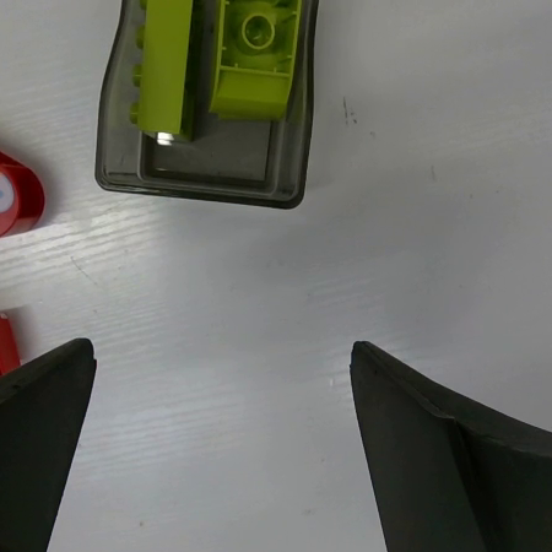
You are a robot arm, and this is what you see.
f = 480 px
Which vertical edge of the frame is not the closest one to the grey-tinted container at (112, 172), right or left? right
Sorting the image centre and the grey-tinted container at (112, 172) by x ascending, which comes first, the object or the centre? the object
